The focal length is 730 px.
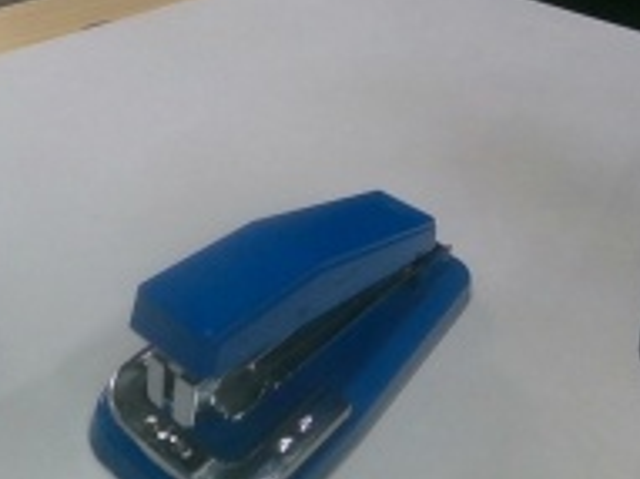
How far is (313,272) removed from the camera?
0.179 m

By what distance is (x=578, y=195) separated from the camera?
330 mm

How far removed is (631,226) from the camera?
0.318 m

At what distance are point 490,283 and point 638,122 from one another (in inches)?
7.19

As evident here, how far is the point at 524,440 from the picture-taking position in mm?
219

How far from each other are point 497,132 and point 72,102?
20.8 cm

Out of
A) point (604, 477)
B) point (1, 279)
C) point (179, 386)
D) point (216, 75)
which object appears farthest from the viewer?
point (216, 75)

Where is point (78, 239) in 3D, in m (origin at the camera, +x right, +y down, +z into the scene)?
(-0.087, 0.000, 0.256)

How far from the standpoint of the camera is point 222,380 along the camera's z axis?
180 mm

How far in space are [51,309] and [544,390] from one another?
15.7cm

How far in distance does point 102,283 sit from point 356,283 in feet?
0.302

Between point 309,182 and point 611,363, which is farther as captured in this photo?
point 309,182

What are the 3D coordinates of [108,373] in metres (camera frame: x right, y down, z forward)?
(-0.063, 0.039, 0.212)

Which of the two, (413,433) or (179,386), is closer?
(179,386)

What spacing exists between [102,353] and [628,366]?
0.168 meters

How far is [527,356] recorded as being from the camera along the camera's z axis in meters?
0.246

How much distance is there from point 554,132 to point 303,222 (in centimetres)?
22.3

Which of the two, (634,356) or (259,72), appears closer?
(634,356)

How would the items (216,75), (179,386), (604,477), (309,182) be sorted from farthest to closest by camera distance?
1. (216,75)
2. (309,182)
3. (604,477)
4. (179,386)

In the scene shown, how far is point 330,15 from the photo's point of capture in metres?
0.467

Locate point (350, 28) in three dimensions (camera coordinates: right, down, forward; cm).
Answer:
(1.8, -13.3, 45.3)

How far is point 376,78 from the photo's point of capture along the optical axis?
39.8cm

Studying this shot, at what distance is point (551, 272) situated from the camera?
0.931 ft
